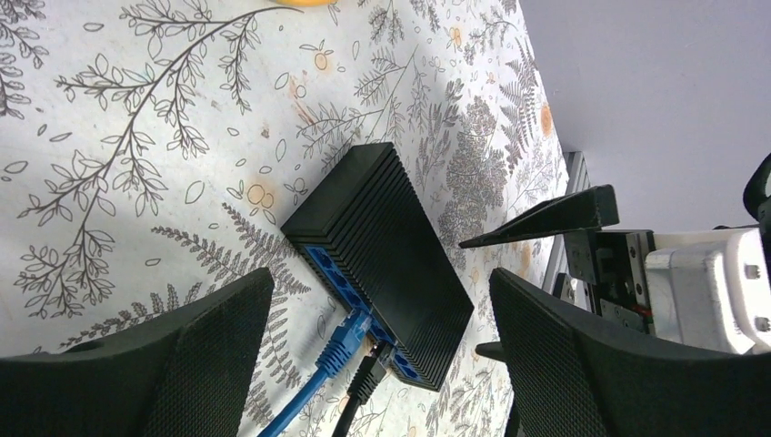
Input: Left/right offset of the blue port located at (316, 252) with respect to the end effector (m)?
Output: 0.031 metres to the left.
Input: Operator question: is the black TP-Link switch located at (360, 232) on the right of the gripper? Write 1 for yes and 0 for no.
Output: 0
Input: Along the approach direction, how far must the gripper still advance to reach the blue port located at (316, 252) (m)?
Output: 0.026 metres.
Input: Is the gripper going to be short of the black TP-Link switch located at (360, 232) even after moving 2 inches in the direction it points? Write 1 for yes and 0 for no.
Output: 0
